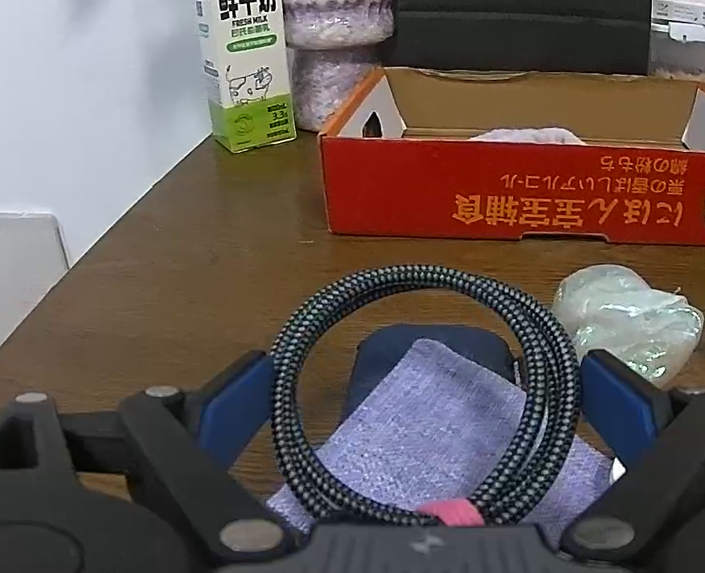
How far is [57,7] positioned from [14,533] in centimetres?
85.2

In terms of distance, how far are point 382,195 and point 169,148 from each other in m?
0.501

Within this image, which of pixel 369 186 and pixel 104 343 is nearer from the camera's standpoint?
pixel 104 343

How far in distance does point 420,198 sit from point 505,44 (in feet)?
0.839

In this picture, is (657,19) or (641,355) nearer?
(641,355)

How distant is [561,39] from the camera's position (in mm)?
524

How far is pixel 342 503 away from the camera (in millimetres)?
128

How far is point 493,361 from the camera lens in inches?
9.88

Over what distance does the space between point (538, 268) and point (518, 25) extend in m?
0.296

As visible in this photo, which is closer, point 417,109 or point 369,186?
point 369,186

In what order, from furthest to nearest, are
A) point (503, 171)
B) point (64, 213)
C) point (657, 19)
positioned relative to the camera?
point (64, 213)
point (657, 19)
point (503, 171)

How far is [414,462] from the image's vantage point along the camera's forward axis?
7.68 inches

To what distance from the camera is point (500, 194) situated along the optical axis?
1.224 ft

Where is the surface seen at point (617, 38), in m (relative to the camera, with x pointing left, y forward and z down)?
(-0.257, 0.509, -0.241)

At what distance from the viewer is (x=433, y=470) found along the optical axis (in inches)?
7.56

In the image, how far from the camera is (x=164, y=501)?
77 millimetres

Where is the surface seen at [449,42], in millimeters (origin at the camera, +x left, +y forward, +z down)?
(-93, 550, -239)

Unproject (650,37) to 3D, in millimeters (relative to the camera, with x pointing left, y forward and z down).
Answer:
(-299, 514, -248)

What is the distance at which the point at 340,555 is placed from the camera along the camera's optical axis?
0.199 ft

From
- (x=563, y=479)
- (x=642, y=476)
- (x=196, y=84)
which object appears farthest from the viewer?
(x=196, y=84)

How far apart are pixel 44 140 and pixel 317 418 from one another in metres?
0.766

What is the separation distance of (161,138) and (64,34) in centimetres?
21.3

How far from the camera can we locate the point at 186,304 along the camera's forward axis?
35.7 centimetres
